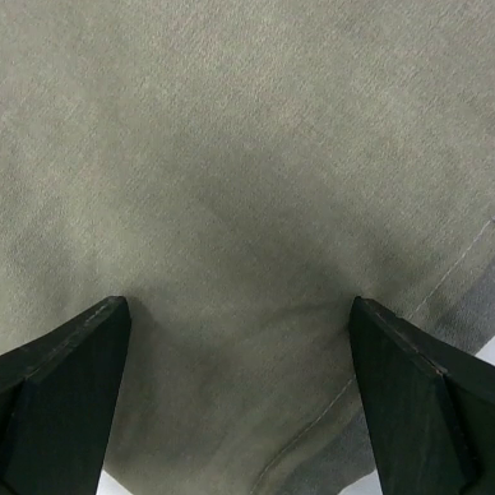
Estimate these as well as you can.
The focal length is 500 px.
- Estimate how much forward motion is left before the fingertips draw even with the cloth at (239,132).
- Around 1.3 inches
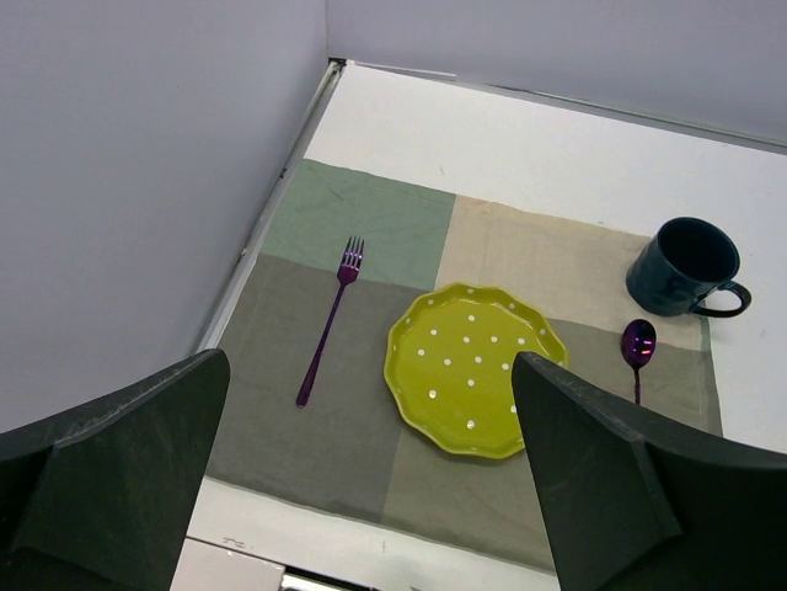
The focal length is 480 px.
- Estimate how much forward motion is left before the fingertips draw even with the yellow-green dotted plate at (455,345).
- Around 8.5 inches
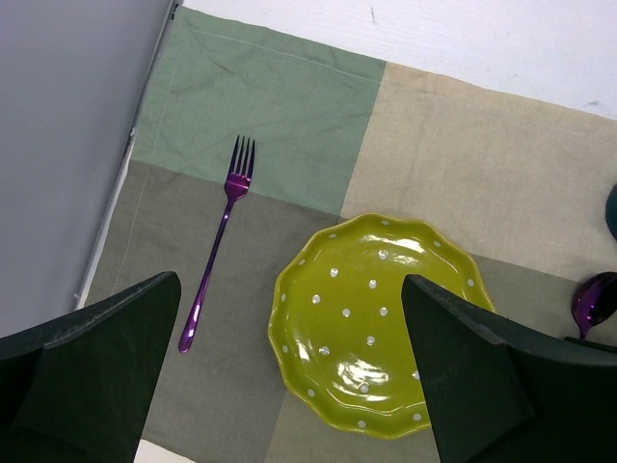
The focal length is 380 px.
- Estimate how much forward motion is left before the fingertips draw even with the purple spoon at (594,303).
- Around 3.1 inches
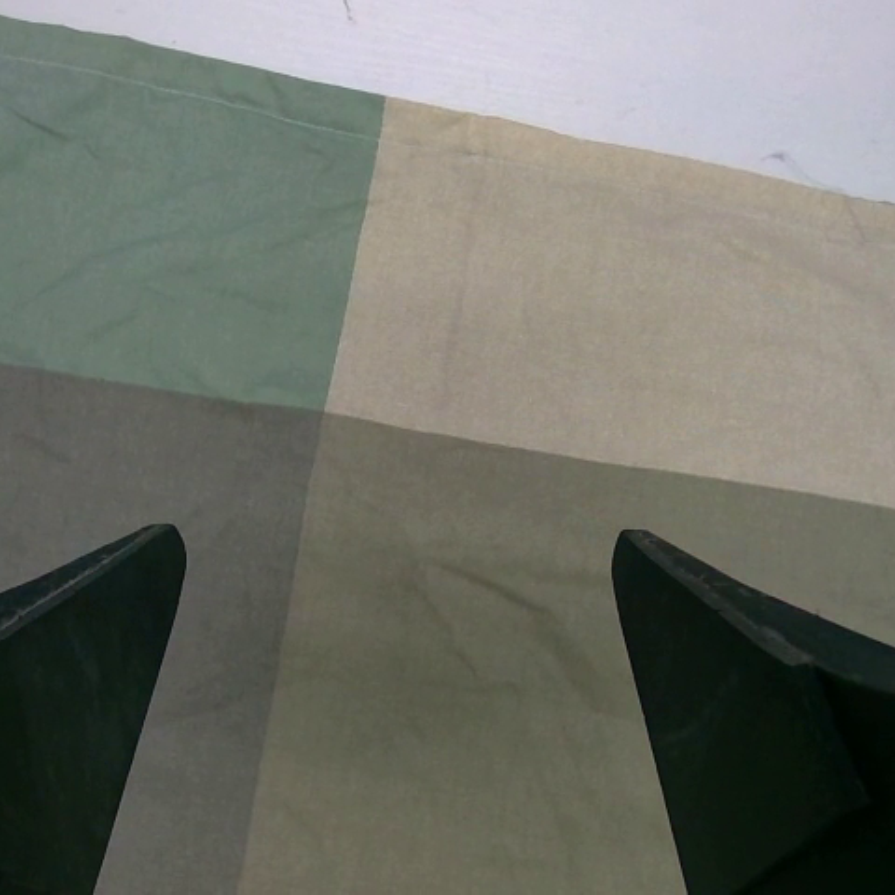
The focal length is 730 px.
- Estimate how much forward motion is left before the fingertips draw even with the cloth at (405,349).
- Around 6.8 inches
